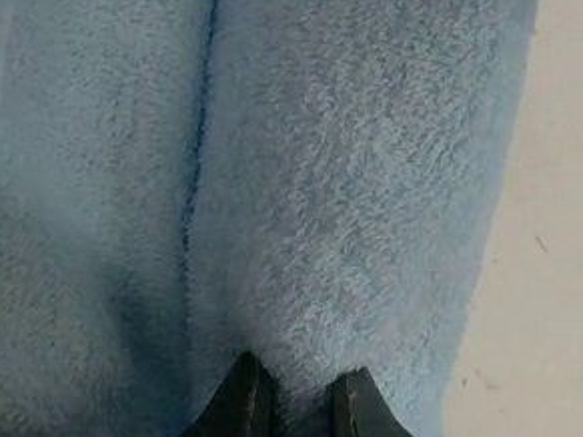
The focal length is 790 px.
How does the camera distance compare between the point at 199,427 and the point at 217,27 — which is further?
the point at 217,27

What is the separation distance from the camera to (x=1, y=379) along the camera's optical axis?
0.128 metres

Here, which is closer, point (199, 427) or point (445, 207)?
point (199, 427)

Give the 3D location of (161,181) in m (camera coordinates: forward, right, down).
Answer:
(0.149, -0.024, -0.007)

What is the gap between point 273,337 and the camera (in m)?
0.128

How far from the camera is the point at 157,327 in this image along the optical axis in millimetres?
145

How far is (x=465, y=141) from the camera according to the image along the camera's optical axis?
0.139 meters

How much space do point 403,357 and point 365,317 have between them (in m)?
0.013

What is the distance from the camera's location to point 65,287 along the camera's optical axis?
13.6 centimetres

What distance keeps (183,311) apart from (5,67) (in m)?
0.052

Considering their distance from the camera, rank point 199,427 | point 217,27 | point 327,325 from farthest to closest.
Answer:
point 217,27 > point 327,325 > point 199,427

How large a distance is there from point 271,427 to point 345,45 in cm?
6.4

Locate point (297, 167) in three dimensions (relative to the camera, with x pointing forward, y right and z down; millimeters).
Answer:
(133, 1, -8)

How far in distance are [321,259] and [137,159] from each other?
4.1 centimetres

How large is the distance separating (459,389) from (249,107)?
0.143m

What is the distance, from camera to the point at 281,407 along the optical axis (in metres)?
0.127

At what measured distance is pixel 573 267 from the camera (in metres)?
0.303

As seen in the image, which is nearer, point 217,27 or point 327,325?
point 327,325

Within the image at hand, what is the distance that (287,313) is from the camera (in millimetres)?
128

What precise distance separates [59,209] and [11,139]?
14 millimetres

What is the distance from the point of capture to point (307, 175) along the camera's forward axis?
0.434 ft

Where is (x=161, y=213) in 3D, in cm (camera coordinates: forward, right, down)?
(14.8, -2.4, -0.1)

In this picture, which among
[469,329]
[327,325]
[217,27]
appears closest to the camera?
[327,325]
